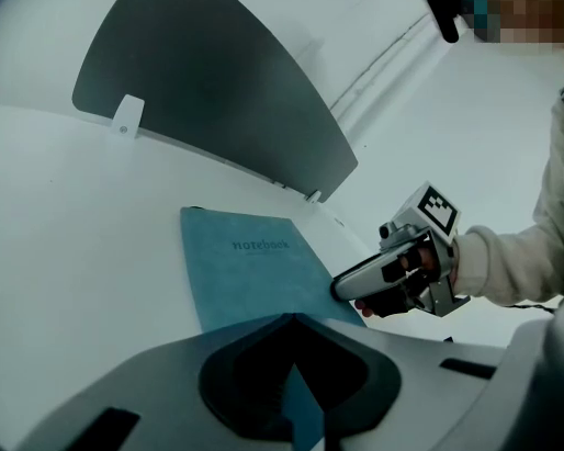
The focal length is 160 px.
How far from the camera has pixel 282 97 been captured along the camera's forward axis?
0.968 feet

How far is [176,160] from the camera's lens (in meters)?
0.24

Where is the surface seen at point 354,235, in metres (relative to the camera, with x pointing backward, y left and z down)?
(-0.784, -0.365, 0.047)

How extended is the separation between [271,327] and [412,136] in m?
0.98

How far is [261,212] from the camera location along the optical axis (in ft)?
0.97

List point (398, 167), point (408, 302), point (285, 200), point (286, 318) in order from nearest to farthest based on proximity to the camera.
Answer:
point (286, 318) → point (408, 302) → point (285, 200) → point (398, 167)

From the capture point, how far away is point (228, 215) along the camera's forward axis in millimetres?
179

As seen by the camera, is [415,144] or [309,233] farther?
[415,144]

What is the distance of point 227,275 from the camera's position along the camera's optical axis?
13.1 centimetres

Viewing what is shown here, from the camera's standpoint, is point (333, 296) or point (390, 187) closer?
point (333, 296)

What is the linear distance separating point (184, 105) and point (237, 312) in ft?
1.00

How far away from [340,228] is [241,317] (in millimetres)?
620

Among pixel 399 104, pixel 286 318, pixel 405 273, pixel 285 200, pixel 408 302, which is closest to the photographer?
pixel 286 318

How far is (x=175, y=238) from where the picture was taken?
0.444ft

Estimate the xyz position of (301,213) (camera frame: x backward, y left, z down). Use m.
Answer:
(-0.452, -0.052, -0.034)

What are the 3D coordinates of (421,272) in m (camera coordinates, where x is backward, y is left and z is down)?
(-0.157, -0.168, 0.055)

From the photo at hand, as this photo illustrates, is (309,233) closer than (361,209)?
Yes

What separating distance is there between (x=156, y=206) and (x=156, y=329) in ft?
0.39

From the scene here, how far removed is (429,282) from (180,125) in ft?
1.40

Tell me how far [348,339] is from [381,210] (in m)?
0.86

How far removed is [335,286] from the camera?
0.16m

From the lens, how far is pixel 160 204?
153 millimetres

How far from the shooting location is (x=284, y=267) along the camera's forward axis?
0.17 meters
